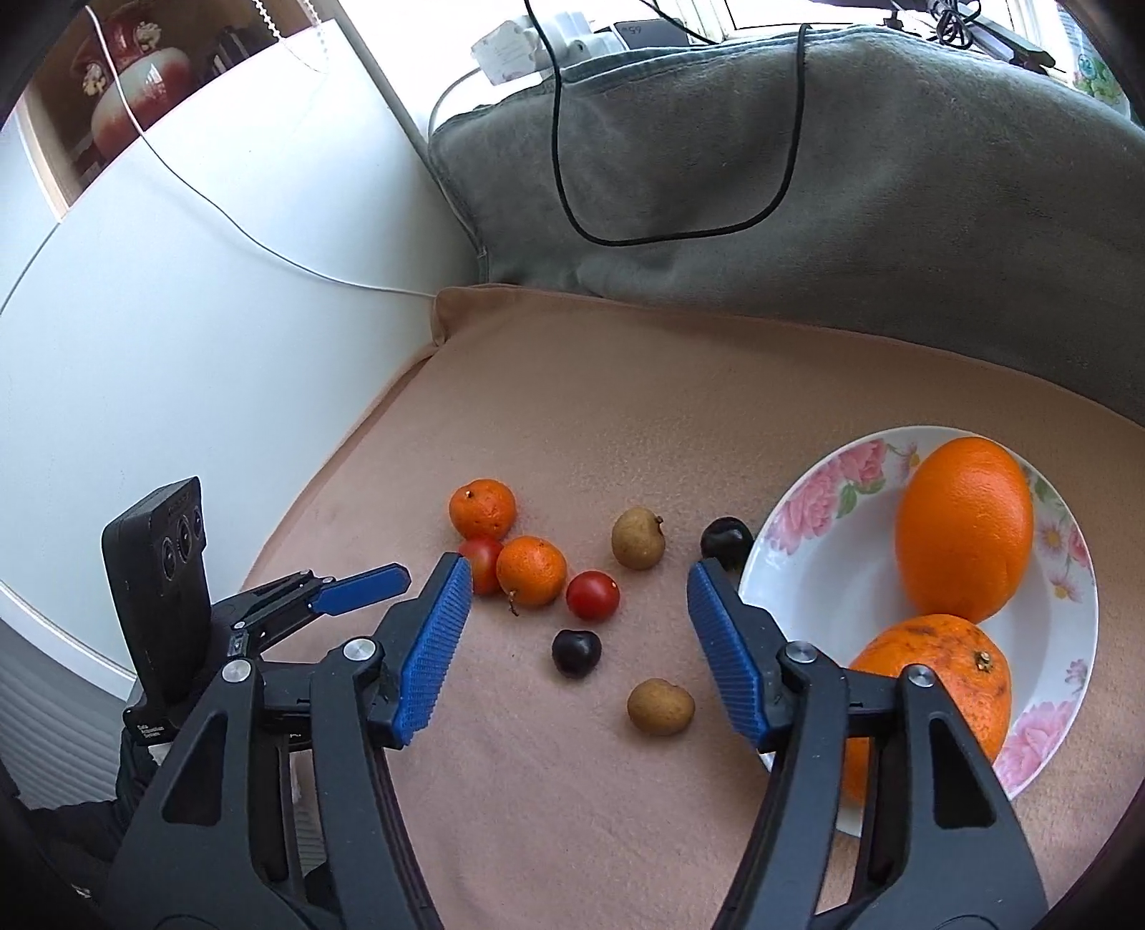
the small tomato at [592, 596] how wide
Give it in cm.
2.6
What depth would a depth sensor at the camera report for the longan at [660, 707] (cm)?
15.1
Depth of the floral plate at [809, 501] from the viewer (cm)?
17.3
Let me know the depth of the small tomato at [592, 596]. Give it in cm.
19.8
